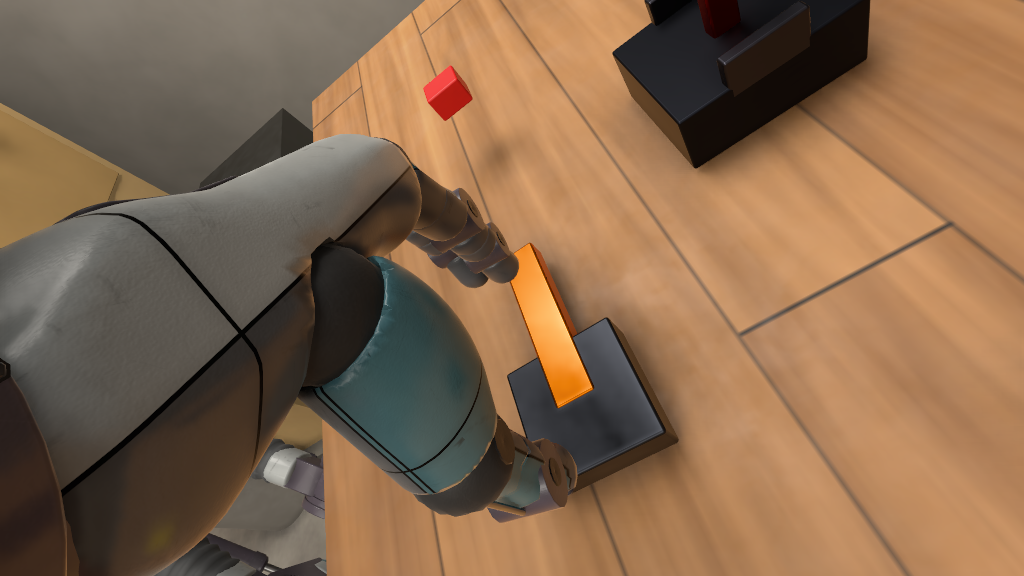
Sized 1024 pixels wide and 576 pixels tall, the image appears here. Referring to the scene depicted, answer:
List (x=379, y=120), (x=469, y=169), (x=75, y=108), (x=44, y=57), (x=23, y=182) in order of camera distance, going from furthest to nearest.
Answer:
1. (x=75, y=108)
2. (x=44, y=57)
3. (x=23, y=182)
4. (x=379, y=120)
5. (x=469, y=169)

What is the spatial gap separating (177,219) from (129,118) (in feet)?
8.55

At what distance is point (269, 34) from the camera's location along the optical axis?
1.93 metres

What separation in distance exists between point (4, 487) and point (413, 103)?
63.4cm

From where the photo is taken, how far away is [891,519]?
213 mm

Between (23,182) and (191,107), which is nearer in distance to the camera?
(23,182)

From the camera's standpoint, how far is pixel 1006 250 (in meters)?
0.23

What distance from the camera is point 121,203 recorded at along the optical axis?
0.07 m

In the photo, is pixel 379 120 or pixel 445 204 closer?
pixel 445 204

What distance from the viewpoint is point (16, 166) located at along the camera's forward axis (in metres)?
1.06

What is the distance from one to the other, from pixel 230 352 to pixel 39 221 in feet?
4.60

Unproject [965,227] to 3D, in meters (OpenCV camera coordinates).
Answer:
(0.236, -0.032, 0.246)

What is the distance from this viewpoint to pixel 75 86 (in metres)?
1.88

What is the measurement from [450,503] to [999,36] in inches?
15.59

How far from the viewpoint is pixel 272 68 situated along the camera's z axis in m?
2.03

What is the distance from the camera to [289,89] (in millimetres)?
2111

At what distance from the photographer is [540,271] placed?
0.34 m

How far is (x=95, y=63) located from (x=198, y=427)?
254.1cm

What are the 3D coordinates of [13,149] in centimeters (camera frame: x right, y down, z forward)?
(-113.9, -31.6, 108.0)

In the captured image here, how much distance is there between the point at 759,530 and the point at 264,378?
25.3cm

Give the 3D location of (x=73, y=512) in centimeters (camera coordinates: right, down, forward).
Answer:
(-5.2, 2.6, 5.6)

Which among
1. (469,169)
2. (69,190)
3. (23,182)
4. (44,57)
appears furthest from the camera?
(44,57)

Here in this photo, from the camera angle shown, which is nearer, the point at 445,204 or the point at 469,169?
the point at 445,204
